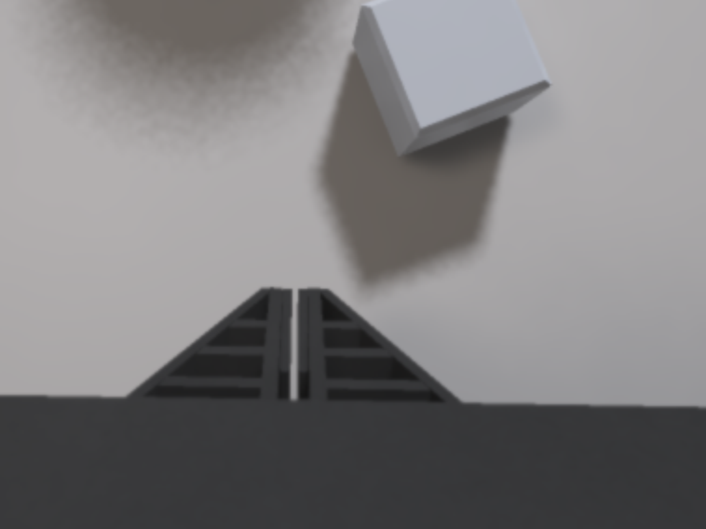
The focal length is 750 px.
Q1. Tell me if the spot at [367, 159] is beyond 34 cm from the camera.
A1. No.

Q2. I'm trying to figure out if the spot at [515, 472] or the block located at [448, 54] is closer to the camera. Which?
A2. spot at [515, 472]

